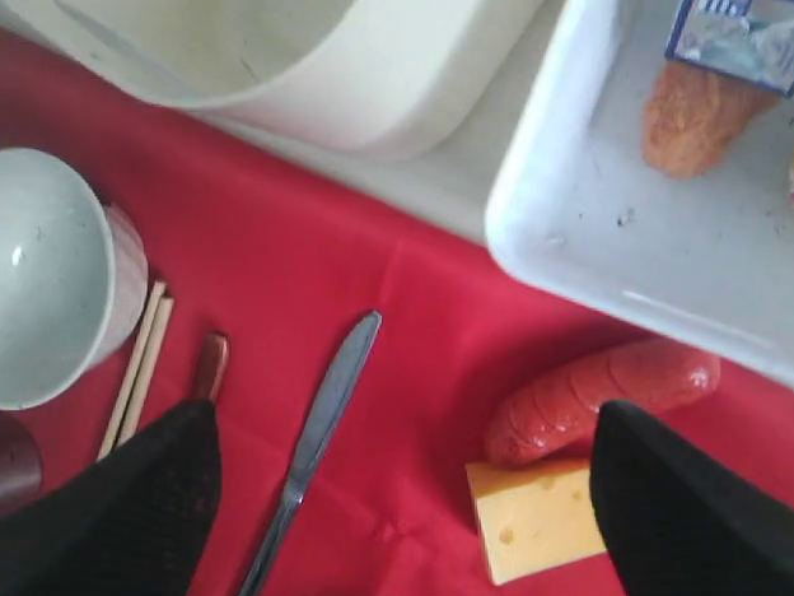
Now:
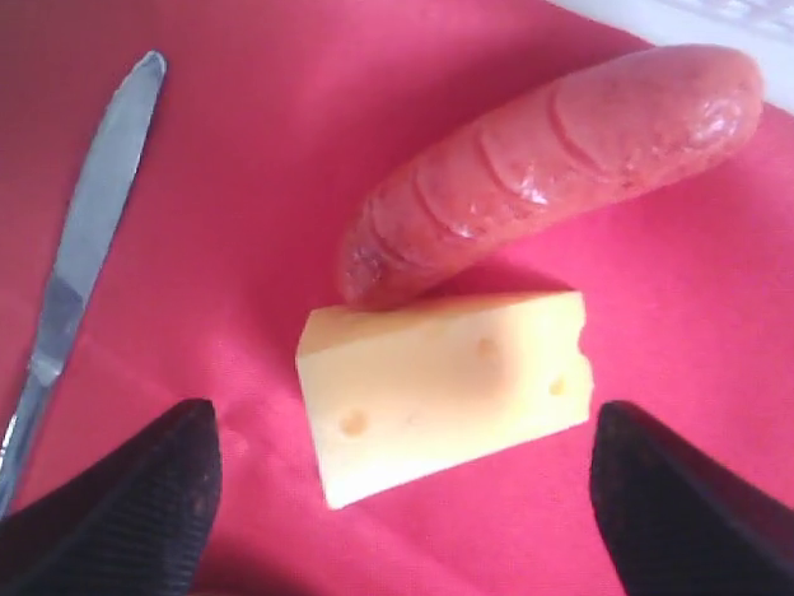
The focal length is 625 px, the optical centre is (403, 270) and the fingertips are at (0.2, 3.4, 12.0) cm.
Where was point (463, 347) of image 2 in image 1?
[565, 495]
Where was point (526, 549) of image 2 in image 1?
out of view
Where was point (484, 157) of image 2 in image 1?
[572, 390]
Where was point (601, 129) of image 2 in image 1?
[635, 381]
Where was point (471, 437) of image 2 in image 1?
[571, 547]
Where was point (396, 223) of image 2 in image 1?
[523, 421]
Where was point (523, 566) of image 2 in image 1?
out of view
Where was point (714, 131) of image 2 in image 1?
[694, 386]
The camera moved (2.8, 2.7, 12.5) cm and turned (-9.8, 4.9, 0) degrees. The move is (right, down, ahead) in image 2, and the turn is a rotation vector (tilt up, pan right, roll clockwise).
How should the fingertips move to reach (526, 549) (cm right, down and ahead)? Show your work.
Same point in image 1: out of view, so can't triangulate
Depth ≈ 16.3 cm
Right of the camera = (x − centre x) × depth ÷ focal length = (526 − 403) × 16.3 ÷ 625 = 3.2 cm
Down from the camera = (y − centre y) × depth ÷ focal length = (549 − 270) × 16.3 ÷ 625 = 7.3 cm
Offset = (right, down, depth) − fingertips = (3.2, 7.3, 16.3) − (0.2, 3.4, 12.0) = (3.0, 3.9, 4.3) cm
Would the fingertips close on that exact spot? no
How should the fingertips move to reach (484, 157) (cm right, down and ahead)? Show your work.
Same point in image 1: (572, 390)
Lens distortion: small
With the camera's turn undone = (572, 390) rotated by (9.8, -4.9, 0) degrees = (513, 280)
Parallax in y = 280 − 157 = 123 px
Pixels from centre = 280 − 270 = 10 px
Depth = (focal length × move down − pixels from centre × move ahead) ÷ parallax = (625 × 2.7 − 10 × 12.5) ÷ 123 = (1687.5 − 125) ÷ 123 = 1562.5 ÷ 123 = 12.7 cm
Right of the camera = (x − centre x) × depth ÷ focal length = (484 − 403) × 12.7 ÷ 625 = 1.6 cm
Down from the camera = (y − centre y) × depth ÷ focal length = (157 − 270) × 12.7 ÷ 625 = -2.3 cm
Offset = (right, down, depth) − fingertips = (1.6, -2.3, 12.7) − (0.2, 3.4, 12.0) = (1.4, -5.7, 0.7) cm
Would the fingertips close on that exact spot? no
